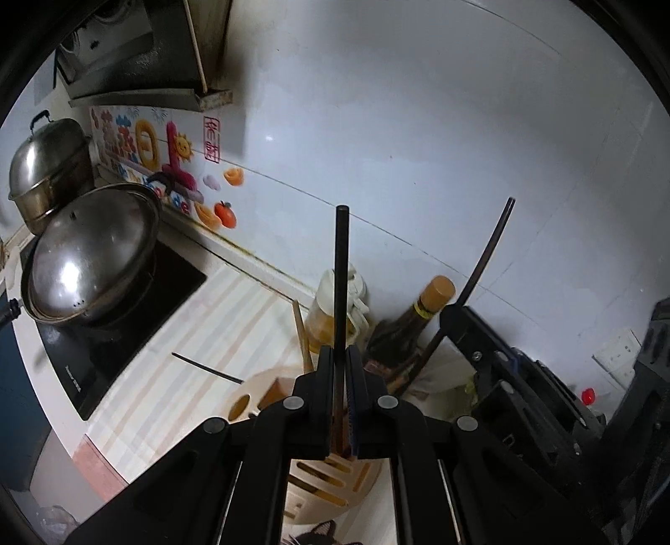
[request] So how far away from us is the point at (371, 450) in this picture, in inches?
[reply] Roughly 2.5 inches.
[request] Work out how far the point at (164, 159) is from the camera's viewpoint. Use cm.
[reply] Approximately 40.9 centimeters.
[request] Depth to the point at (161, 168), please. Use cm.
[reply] 43.5 centimeters from the camera.
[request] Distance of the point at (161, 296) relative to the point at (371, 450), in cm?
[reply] Looks like 51.2 centimeters.
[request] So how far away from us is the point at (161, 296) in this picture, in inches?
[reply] About 16.8 inches from the camera.
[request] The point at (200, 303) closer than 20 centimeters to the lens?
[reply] No.
